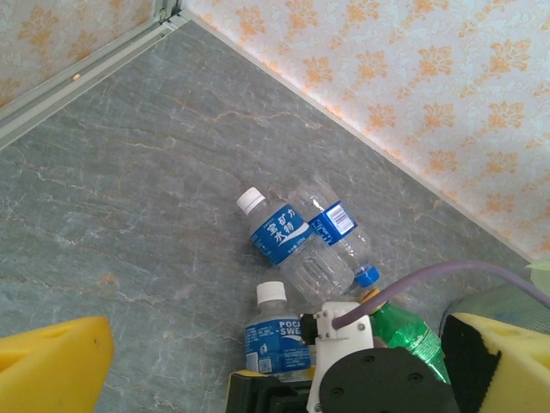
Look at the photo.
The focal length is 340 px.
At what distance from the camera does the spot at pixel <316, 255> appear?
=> 38.0 centimeters
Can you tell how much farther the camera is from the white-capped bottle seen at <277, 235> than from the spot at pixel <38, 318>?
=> 7.8 centimeters
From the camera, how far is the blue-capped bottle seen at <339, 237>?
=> 42.0 centimeters
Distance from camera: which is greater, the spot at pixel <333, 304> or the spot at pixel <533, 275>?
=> the spot at pixel <533, 275>
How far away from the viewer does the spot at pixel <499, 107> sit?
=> 52.5 centimeters
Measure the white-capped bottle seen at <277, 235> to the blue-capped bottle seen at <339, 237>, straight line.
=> 9.0 centimeters
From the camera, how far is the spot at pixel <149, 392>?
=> 30.7 centimeters
